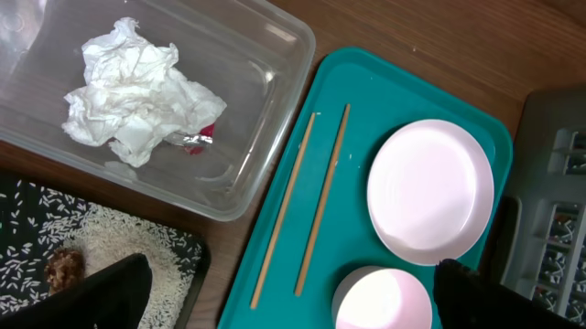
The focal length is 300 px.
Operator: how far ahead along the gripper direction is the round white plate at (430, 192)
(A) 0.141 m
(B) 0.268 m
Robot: B
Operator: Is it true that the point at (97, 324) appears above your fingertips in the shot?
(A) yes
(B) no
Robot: B
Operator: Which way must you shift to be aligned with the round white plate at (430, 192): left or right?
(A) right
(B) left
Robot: A
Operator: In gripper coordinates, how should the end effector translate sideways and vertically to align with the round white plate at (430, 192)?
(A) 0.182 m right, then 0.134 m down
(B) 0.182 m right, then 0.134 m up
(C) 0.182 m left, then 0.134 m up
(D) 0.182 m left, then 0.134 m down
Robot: A
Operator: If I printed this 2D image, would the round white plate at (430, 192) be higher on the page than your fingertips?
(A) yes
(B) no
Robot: A
